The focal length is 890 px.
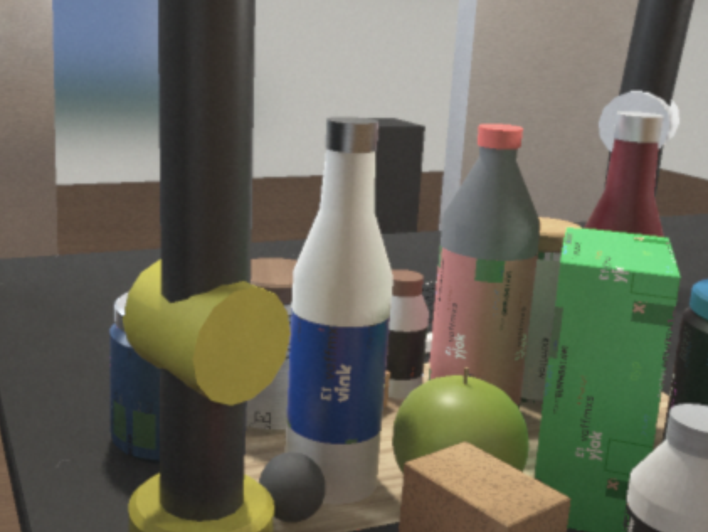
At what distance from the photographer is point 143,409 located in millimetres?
565

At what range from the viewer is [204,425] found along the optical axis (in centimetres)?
44.5

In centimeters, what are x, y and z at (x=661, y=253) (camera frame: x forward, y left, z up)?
(54.2, -17.9, 0.8)

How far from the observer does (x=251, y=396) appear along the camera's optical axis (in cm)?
44.4

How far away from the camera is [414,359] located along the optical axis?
27.71 inches

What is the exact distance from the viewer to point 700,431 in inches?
16.39

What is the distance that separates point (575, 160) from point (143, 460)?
1.873 metres

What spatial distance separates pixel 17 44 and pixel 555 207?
1.667 meters

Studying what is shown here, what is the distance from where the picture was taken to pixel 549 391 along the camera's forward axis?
531 millimetres

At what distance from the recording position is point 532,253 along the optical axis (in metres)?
0.639

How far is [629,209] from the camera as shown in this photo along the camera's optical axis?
628 mm

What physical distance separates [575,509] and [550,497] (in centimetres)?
11.5

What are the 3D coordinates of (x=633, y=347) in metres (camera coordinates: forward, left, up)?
(0.513, -0.153, -0.045)

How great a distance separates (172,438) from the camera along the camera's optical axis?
45.2 cm

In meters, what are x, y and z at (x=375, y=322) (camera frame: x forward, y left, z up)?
(0.529, -0.012, -0.033)
